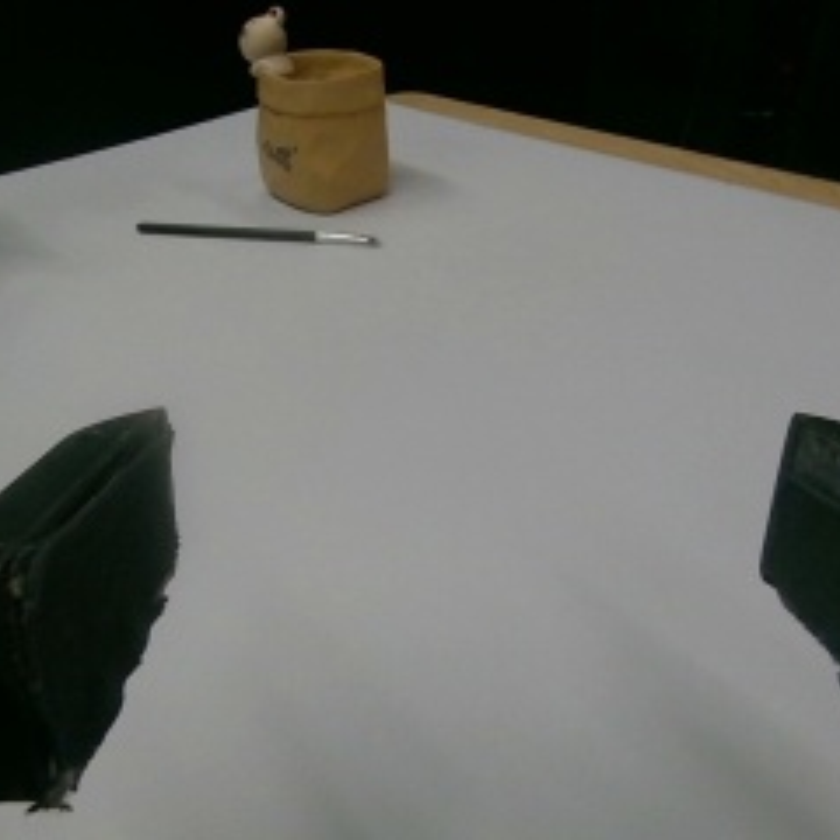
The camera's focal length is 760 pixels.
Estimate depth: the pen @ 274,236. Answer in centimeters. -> 42.5 centimeters.
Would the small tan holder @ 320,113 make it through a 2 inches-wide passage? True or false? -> False.
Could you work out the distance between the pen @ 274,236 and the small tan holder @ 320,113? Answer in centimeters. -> 7.1 centimeters.
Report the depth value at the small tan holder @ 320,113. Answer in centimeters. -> 41.7 centimeters.
